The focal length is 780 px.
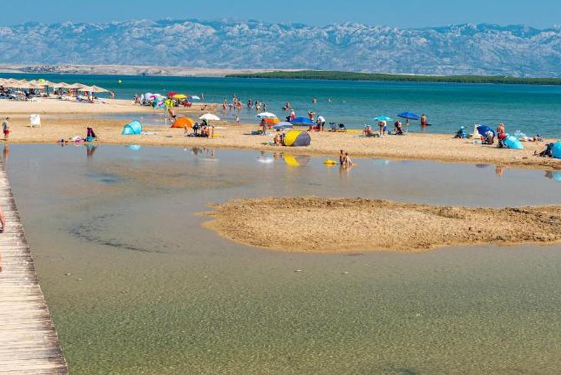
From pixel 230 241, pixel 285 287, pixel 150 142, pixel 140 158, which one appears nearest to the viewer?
pixel 285 287

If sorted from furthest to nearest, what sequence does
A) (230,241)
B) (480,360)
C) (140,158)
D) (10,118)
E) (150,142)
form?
(10,118) → (150,142) → (140,158) → (230,241) → (480,360)

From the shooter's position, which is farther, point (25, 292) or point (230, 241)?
point (230, 241)

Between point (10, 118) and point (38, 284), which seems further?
point (10, 118)

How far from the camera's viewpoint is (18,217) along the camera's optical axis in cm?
2294

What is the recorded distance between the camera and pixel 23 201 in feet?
96.3

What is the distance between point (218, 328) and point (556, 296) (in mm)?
8354

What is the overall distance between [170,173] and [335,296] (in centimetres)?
2107

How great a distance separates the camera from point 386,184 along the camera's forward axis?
3641cm

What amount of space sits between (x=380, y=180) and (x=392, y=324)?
21560mm

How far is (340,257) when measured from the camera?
22.2 m

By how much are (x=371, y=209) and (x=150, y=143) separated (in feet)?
88.1

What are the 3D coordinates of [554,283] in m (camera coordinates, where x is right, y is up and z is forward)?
(6.92, -2.38, 20.14)

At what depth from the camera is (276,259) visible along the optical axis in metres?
21.7

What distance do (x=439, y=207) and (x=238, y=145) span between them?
967 inches

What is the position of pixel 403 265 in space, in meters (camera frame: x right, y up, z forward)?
(3.31, -2.08, 21.53)

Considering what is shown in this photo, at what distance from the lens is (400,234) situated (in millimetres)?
24958

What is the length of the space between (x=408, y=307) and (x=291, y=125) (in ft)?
138

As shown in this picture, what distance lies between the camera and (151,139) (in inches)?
2159

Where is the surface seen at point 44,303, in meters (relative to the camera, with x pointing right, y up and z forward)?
(-4.32, -2.10, 14.54)

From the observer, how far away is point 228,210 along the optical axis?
28529 millimetres

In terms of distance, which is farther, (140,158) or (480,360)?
(140,158)

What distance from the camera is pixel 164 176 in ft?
122
